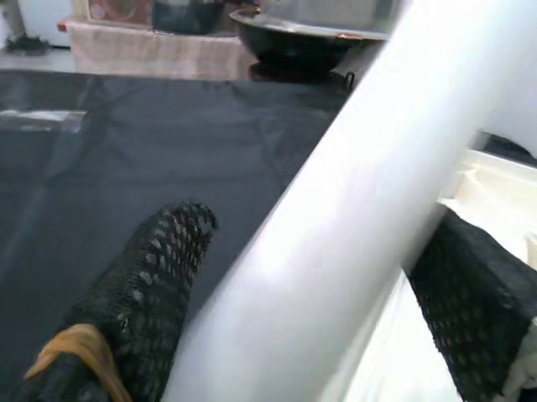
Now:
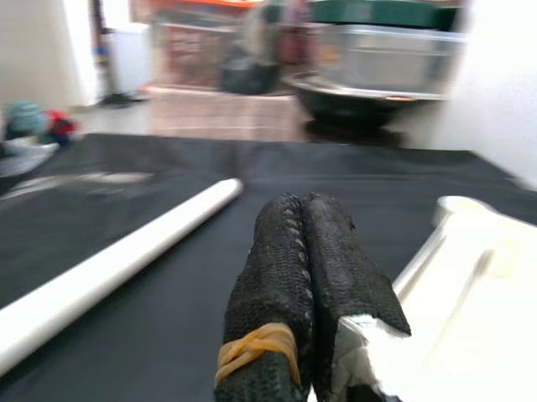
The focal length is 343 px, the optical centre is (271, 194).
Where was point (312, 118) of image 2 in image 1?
[257, 60]
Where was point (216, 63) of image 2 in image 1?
out of view
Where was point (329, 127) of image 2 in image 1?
[277, 69]
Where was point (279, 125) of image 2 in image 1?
[224, 69]
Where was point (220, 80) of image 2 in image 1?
[155, 17]
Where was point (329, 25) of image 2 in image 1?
out of view
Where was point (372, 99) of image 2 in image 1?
[322, 37]
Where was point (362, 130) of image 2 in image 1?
[311, 72]
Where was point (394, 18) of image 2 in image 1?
out of view
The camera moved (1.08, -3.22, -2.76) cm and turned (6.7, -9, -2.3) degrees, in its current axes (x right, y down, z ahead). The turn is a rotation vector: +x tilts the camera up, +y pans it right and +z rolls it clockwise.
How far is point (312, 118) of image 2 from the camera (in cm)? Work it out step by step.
In image 1: (257, 60)
Lens distortion: small
Without the rotation = (257, 60) rotated by (-6.7, 9, 2.3) degrees = (315, 104)
Shift in y = 104 - 118 = -14 px
Pixels from centre = 104 - 194 = -90 px
Depth = (focal length × move down - pixels from centre × move ahead) / shift = (343 × (-3.22) - (-90) × (-2.76)) / (-14) = (-1104.46 - 248.4) / (-14) = -1352.86 / (-14) = 96.6 cm
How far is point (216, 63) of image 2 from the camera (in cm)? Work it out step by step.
In image 1: out of view, so can't triangulate
Estimated depth ≈ 111.5 cm
